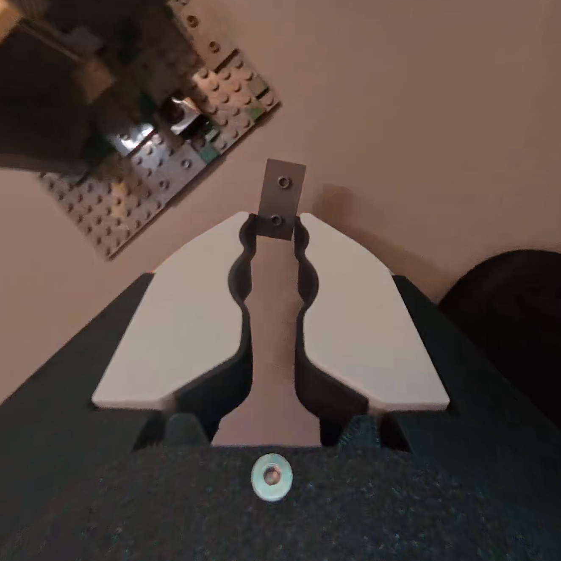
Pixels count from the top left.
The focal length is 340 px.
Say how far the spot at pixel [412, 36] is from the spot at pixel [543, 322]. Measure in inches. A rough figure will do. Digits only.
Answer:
6
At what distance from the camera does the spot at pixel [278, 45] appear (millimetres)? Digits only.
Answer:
158
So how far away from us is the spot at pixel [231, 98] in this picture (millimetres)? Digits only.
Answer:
164
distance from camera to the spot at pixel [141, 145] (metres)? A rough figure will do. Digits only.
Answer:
0.17
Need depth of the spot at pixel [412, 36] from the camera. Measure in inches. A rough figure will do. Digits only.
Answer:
6
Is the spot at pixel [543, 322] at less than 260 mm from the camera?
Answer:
yes
